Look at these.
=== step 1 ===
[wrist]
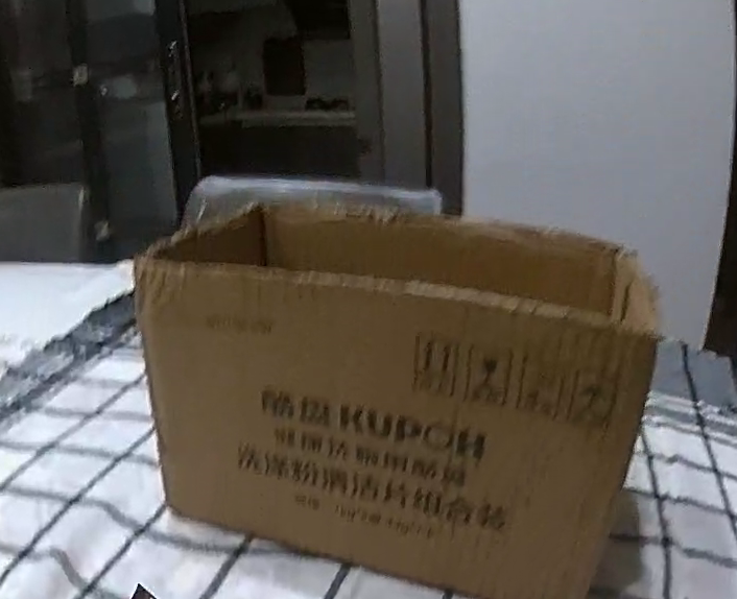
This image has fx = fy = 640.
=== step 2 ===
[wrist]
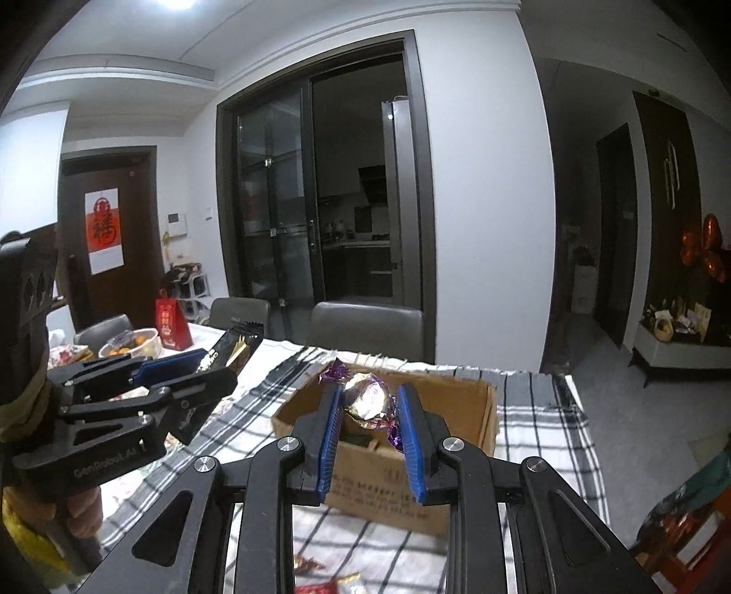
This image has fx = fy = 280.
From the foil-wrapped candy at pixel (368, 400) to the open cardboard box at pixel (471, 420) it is 28 centimetres.
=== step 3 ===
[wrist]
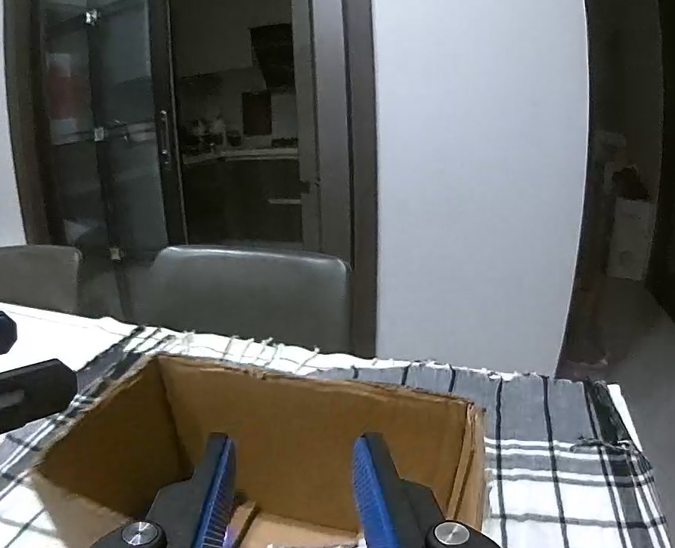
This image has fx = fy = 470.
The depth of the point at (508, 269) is 128 centimetres.
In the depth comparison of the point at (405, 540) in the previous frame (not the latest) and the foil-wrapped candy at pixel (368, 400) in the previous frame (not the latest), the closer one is the foil-wrapped candy at pixel (368, 400) in the previous frame (not the latest).
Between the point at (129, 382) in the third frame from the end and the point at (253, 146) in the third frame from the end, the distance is 334 centimetres.
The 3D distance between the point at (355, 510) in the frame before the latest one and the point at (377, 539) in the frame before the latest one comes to 5 centimetres.
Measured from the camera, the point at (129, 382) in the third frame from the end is 50 centimetres away.
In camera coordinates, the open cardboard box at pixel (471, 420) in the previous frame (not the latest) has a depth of 34 centimetres.
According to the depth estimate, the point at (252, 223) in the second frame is 186 centimetres from the camera.
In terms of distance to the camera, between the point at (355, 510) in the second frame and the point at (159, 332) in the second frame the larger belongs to the point at (159, 332) in the second frame.
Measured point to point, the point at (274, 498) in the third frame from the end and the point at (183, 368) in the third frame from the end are 8 centimetres apart.
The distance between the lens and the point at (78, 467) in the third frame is 24 centimetres.
